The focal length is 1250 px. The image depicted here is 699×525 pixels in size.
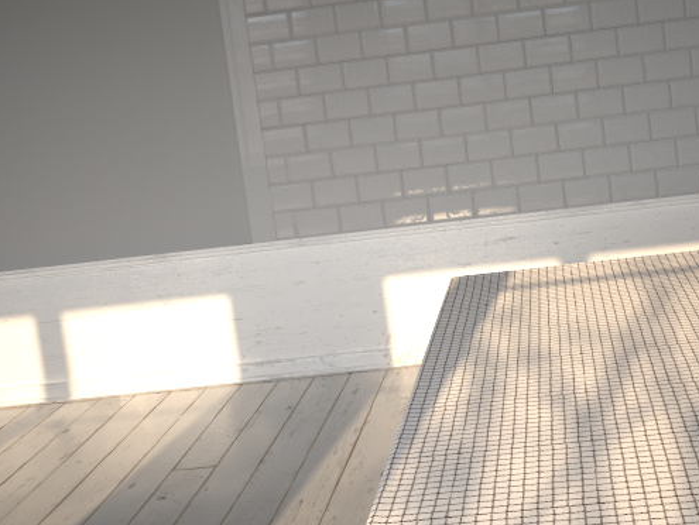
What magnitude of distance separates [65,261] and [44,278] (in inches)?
4.8

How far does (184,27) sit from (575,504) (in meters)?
4.03

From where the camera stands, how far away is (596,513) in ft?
5.10

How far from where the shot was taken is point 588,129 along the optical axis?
5068mm

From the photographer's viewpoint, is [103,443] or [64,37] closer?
[103,443]

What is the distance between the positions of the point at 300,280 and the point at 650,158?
1.57 meters

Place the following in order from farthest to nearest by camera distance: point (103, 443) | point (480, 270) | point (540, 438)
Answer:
point (480, 270) → point (103, 443) → point (540, 438)

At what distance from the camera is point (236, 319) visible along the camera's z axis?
5485mm

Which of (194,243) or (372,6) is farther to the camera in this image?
(194,243)

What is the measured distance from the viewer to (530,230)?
17.1ft

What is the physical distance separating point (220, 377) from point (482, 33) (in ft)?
6.12

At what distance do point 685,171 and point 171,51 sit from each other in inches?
87.1

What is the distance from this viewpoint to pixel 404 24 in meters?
5.13

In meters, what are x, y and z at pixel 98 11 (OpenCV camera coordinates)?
(-1.07, -1.06, 5.32)

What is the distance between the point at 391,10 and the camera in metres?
5.10

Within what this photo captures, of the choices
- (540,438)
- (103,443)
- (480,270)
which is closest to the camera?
(540,438)

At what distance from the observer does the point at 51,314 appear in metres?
5.61

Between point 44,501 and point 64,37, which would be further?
point 64,37

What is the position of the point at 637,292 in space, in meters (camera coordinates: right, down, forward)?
(0.62, 0.07, 2.67)

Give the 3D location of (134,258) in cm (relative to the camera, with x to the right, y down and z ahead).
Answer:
(-92, -2, 548)

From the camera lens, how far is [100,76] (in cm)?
537

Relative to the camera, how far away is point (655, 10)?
4933mm

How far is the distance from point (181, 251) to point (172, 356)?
0.47 m
